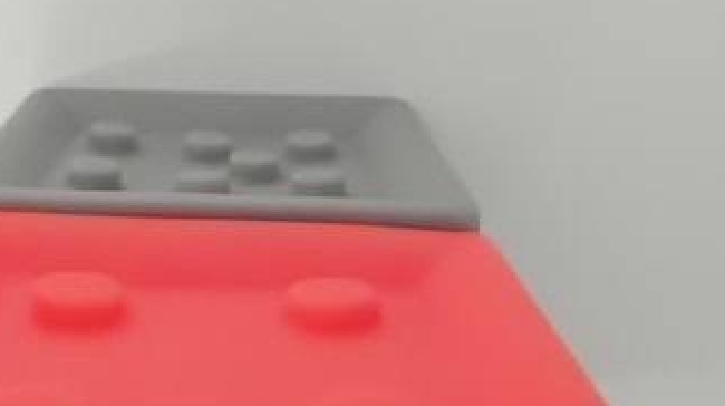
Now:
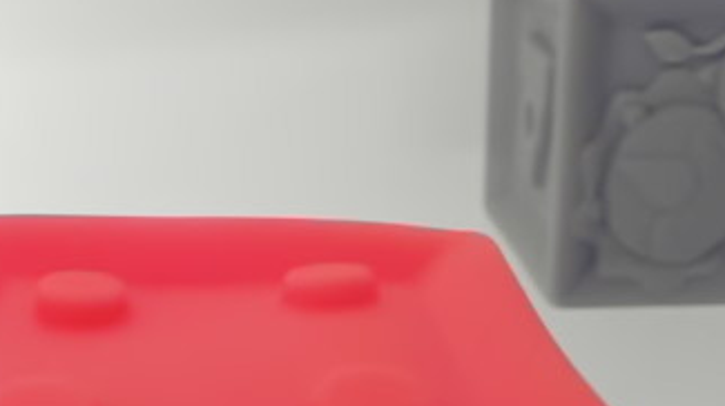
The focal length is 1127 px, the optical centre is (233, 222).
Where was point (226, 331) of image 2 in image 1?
moved
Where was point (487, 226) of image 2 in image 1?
out of view
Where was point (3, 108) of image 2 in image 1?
out of view
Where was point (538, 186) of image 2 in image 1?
out of view
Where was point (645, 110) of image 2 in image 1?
hidden
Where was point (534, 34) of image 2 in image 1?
out of view
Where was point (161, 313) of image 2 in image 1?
moved
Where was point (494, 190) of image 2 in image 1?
out of view
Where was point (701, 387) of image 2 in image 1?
out of view
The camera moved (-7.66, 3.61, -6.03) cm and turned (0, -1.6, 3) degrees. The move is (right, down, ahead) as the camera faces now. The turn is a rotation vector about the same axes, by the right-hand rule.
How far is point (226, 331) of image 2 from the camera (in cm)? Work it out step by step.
In image 1: it moved, so can't triangulate
Depth ≈ 8.6 cm
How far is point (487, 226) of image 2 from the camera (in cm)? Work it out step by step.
In image 1: out of view, so can't triangulate
Depth ≈ 23.7 cm
